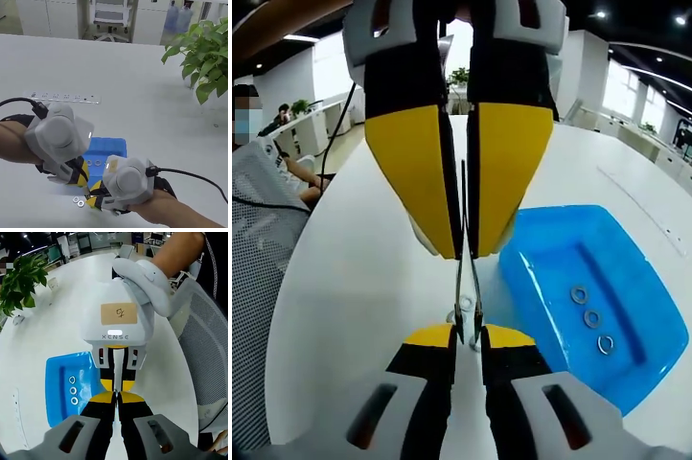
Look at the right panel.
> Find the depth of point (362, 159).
37.3 centimetres
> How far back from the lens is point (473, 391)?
10.3 centimetres
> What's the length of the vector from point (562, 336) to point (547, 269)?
6.7 centimetres
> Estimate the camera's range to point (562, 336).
12.8 centimetres
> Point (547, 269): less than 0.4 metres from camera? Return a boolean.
true
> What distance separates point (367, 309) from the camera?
14.7 centimetres
